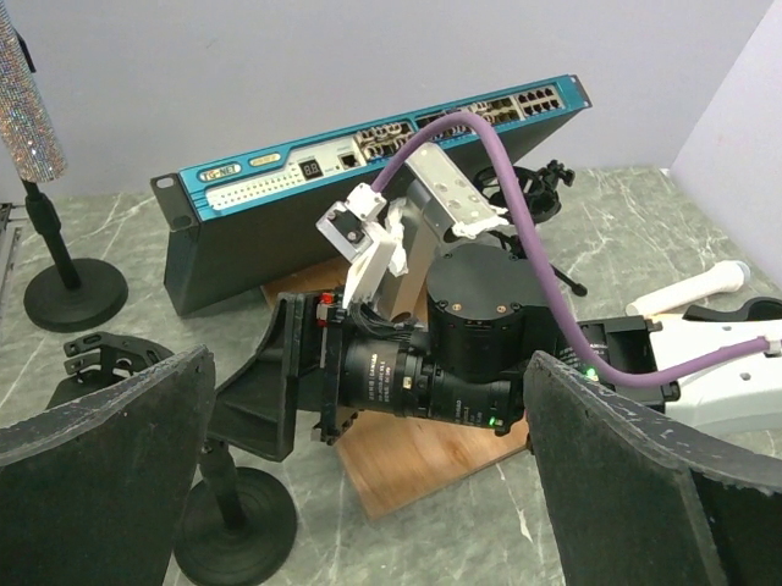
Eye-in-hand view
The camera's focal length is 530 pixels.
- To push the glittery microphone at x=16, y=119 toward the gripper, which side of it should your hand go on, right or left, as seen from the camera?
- left
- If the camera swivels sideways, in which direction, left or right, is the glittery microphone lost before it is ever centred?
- right
